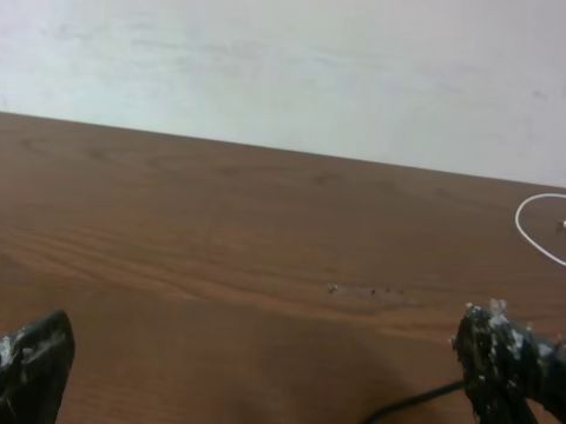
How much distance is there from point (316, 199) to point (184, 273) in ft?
0.684

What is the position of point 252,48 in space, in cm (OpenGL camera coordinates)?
(-4.3, 23.4, -54.5)

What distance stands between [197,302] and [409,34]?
0.440 metres

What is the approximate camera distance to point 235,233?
1.356 feet

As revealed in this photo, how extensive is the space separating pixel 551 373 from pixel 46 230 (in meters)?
0.429

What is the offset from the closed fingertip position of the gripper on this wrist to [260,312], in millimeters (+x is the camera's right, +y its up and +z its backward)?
(-13, -51, -230)

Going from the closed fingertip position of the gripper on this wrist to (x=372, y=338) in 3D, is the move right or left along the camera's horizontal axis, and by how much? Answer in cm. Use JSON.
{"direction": "right", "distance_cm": 7.8}

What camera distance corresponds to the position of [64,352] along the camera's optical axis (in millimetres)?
87

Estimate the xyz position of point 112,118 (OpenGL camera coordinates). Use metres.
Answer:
(-0.286, 0.157, -0.622)

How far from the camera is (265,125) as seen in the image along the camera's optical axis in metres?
0.601

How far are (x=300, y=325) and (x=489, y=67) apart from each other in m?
0.444

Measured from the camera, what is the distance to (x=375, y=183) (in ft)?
1.806

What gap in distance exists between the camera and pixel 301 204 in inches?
18.95

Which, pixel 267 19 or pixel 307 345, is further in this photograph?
pixel 267 19

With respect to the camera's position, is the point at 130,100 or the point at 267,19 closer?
the point at 267,19

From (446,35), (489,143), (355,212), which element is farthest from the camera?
(489,143)

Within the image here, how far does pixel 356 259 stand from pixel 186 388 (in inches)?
8.34

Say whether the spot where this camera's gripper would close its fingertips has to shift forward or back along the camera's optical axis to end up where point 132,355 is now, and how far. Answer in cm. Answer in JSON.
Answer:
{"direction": "forward", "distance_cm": 17.9}

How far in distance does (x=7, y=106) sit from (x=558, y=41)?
2.753 ft

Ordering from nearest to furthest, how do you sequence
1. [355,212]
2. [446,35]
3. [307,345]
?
[307,345]
[355,212]
[446,35]

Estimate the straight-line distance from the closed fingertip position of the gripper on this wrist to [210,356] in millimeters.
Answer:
207

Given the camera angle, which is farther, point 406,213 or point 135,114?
point 135,114

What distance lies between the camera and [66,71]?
0.588m

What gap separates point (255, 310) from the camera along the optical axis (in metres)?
0.325

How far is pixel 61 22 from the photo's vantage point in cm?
55.1

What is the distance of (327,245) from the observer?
41.5 centimetres

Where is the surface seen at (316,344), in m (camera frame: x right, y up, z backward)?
(0.026, -0.104, -0.303)
